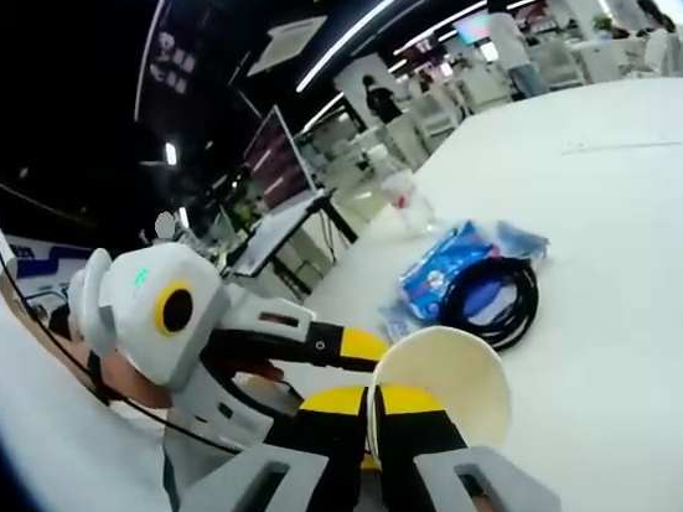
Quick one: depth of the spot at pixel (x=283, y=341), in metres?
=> 0.153 metres
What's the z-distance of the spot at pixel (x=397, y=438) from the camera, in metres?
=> 0.062 metres
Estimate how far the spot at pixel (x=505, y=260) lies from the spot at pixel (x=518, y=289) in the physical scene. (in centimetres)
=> 3.8 centimetres
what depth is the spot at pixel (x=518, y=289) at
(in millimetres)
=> 222 millimetres
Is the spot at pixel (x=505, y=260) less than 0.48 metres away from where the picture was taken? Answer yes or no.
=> yes
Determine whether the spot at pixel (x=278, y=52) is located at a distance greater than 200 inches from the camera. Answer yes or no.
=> no
